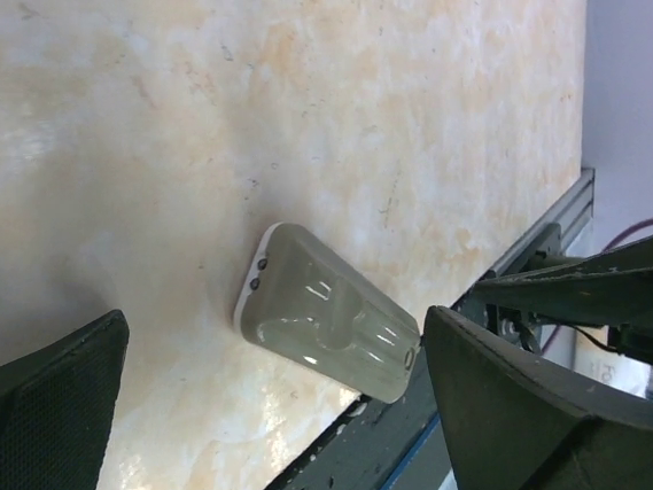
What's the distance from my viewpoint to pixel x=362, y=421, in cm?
27.1 cm
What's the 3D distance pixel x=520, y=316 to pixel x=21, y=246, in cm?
40.4 cm
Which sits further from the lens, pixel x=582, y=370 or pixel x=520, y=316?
pixel x=582, y=370
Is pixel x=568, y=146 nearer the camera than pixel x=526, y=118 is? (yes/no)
no
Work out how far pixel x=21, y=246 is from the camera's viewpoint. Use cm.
12.2 cm
